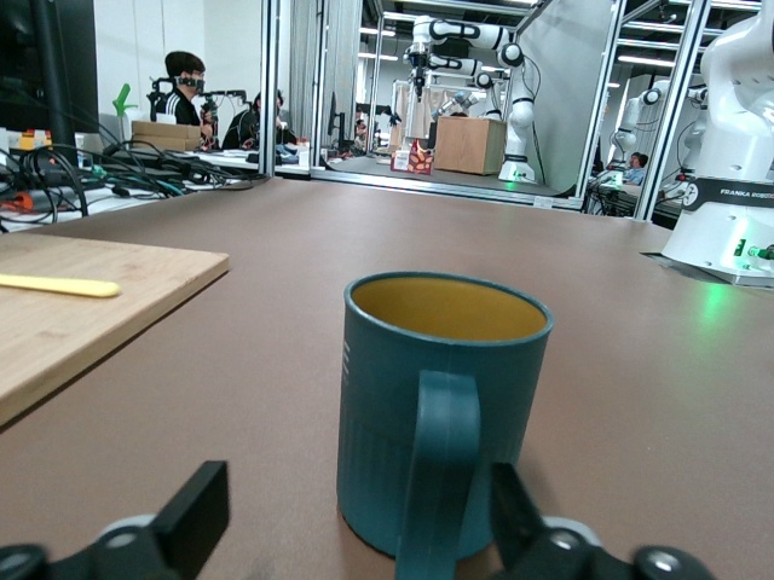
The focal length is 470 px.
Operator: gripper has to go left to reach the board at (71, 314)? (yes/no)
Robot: Yes.
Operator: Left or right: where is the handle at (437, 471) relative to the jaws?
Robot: Right.
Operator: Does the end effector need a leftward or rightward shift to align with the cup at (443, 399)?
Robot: Right.
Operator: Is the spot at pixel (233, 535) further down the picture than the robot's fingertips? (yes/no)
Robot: Yes.
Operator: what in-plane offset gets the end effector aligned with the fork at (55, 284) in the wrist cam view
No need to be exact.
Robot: 10 inches left; 2 inches up.
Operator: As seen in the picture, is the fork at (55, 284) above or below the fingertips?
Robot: Above.
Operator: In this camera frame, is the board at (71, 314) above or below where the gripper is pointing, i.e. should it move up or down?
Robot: Up.
